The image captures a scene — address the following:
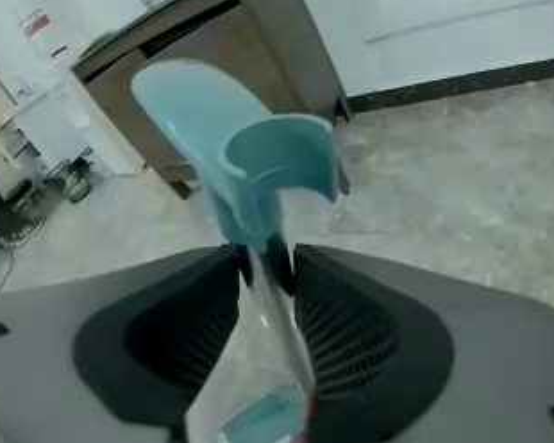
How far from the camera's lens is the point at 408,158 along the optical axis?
89.8 centimetres

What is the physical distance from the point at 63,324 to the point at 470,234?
83.6cm

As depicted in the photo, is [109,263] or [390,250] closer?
[390,250]

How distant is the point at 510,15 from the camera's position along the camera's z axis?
1.954 feet

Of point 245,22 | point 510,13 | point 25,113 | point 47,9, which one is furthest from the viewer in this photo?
point 25,113

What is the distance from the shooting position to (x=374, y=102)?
1075mm

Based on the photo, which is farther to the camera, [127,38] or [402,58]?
[402,58]

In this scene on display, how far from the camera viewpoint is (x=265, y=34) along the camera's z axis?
510 mm

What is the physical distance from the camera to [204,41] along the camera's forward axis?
0.541 metres

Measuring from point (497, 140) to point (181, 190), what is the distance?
4.324 ft

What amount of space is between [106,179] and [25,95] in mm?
999

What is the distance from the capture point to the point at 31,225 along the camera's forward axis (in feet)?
5.739

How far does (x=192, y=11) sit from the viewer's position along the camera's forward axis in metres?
0.489

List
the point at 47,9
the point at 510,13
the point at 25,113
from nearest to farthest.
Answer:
the point at 510,13
the point at 47,9
the point at 25,113

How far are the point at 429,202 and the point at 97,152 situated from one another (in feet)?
6.360

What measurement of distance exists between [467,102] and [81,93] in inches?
78.47

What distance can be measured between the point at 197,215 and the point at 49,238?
52.05 inches

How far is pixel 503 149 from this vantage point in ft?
2.408

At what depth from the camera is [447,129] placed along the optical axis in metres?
0.879

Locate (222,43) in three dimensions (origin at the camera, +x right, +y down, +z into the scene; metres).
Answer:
(-0.134, -0.419, 0.540)

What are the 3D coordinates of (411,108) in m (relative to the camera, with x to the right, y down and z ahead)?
(0.594, -0.452, 1.023)

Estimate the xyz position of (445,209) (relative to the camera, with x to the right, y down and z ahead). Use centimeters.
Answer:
(49.0, -0.7, 74.1)

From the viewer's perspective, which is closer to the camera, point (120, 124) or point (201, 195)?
point (120, 124)
